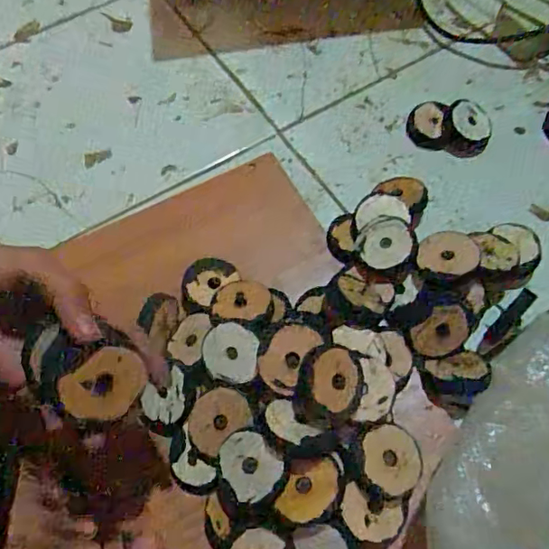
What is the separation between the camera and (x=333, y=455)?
0.366 metres

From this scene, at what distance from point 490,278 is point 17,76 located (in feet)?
1.817

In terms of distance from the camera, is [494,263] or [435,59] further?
[435,59]

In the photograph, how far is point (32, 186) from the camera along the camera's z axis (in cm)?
54.8

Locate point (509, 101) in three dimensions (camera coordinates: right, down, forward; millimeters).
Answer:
(252, -185, 581)

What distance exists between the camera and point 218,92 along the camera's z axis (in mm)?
600

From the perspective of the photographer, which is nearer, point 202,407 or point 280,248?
point 202,407

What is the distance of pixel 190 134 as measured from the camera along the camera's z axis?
1.889ft

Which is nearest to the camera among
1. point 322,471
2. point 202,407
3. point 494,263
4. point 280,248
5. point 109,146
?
point 322,471

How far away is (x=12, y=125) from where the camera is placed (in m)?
0.589

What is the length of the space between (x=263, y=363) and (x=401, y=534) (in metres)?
0.150

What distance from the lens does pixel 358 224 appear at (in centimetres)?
47.1

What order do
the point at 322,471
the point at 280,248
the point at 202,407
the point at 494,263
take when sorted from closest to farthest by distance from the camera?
1. the point at 322,471
2. the point at 202,407
3. the point at 494,263
4. the point at 280,248

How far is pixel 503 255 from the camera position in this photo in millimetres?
457

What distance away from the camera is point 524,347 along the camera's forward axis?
42.7 cm

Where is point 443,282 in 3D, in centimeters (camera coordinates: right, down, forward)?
(14.1, 0.6, 45.3)

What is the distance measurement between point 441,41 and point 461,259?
0.311 meters

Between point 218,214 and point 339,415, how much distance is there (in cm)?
24.1

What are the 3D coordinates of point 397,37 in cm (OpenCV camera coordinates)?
(14.2, -27.3, 62.5)

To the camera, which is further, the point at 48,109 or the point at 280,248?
the point at 48,109

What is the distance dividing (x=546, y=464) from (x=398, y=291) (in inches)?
6.56

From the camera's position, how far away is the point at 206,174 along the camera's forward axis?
0.547 meters

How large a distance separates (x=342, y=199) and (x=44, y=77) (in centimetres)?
37.2
